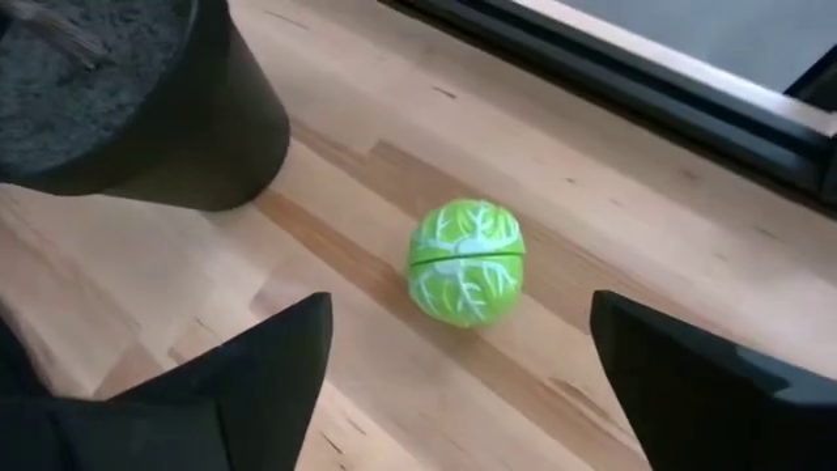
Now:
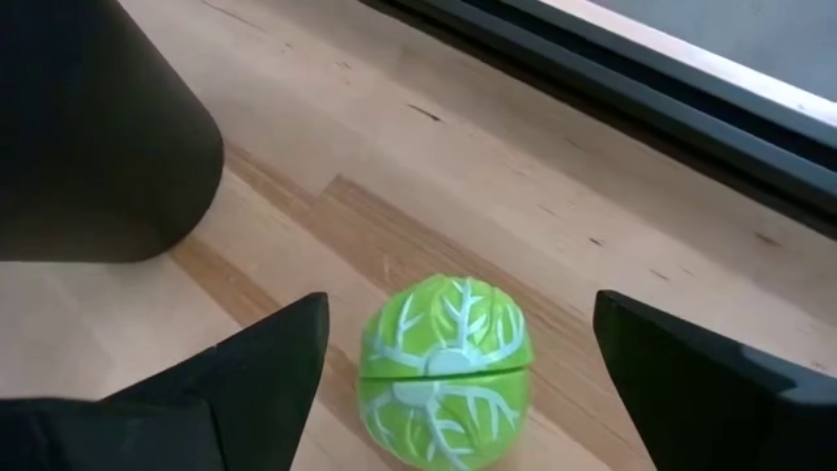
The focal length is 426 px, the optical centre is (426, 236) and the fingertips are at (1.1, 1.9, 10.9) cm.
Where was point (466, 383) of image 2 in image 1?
[481, 259]
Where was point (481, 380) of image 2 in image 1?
[491, 258]
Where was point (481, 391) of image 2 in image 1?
[492, 264]
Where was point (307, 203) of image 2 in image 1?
[357, 161]
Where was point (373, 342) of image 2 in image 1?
[419, 239]
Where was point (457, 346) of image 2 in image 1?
[475, 237]
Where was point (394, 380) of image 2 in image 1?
[434, 260]
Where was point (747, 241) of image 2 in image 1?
[676, 176]
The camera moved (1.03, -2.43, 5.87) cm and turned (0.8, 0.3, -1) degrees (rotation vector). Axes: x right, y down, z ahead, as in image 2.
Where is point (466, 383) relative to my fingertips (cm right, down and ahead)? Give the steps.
In image 1: (481, 259)
Lens distortion: small
Without the rotation = (481, 259) rotated by (-0.8, -0.3, 1) degrees = (478, 266)
Shift in y = 266 - 383 = -117 px
Pixels from centre = 266 - 236 = 30 px
Depth = (focal length * move down - pixels from centre * move ahead) / shift = (426 * (-2.43) - 30 * 5.87) / (-117) = (-1035.18 - 176.1) / (-117) = -1211.28 / (-117) = 10.4 cm
Right of the camera = (x - centre x) * depth / focal length = (466 - 426) * 10.4 / 426 = 1.0 cm
Down from the camera = (y - centre y) * depth / focal length = (383 - 236) * 10.4 / 426 = 3.6 cm
Offset = (right, down, depth) - fingertips = (1.0, 3.6, 10.4) - (1.1, 1.9, 10.9) = (-0.1, 1.7, -0.5) cm
Between the fingers? maybe
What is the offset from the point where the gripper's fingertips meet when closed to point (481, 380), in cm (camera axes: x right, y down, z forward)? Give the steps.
In image 1: (491, 258)
Lens distortion: small
Without the rotation = (491, 258) rotated by (-0.8, -0.3, 1) degrees = (488, 265)
Shift in y = 265 - 380 = -115 px
Pixels from centre = 265 - 236 = 29 px
Depth = (focal length * move down - pixels from centre * move ahead) / shift = (426 * (-2.43) - 29 * 5.87) / (-115) = (-1035.18 - 170.23) / (-115) = -1205.41 / (-115) = 10.5 cm
Right of the camera = (x - centre x) * depth / focal length = (481 - 426) * 10.5 / 426 = 1.4 cm
Down from the camera = (y - centre y) * depth / focal length = (380 - 236) * 10.5 / 426 = 3.5 cm
Offset = (right, down, depth) - fingertips = (1.4, 3.5, 10.5) - (1.1, 1.9, 10.9) = (0.3, 1.6, -0.4) cm
Between the fingers? maybe
